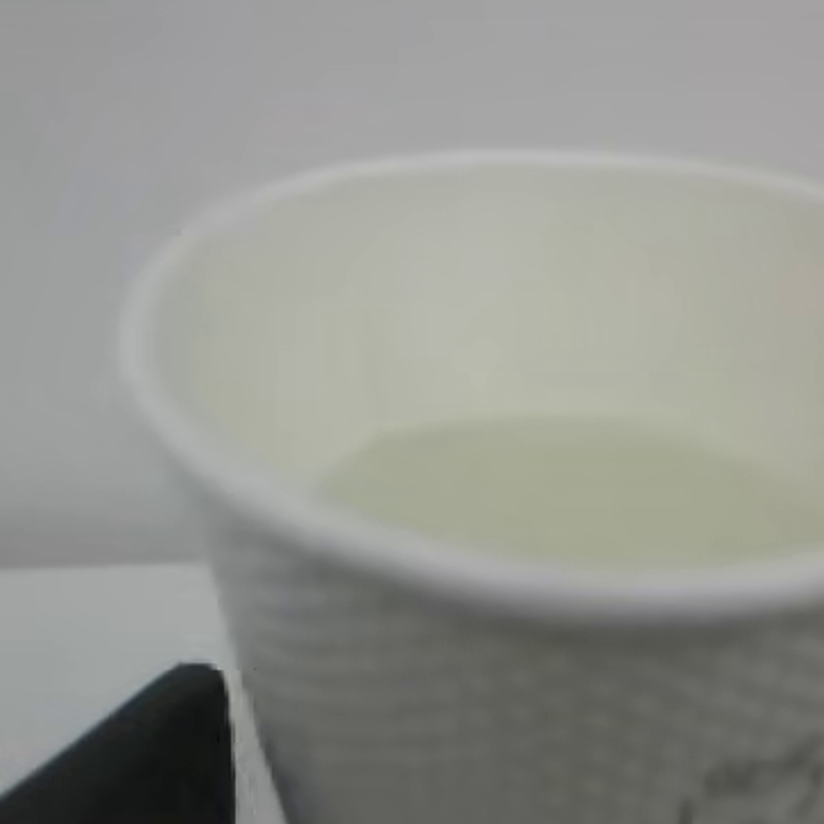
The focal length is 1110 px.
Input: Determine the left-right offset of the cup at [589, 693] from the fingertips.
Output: 1mm to the right
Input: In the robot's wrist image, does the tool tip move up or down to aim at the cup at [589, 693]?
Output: Up
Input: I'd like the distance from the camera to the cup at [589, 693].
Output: Approx. 74mm
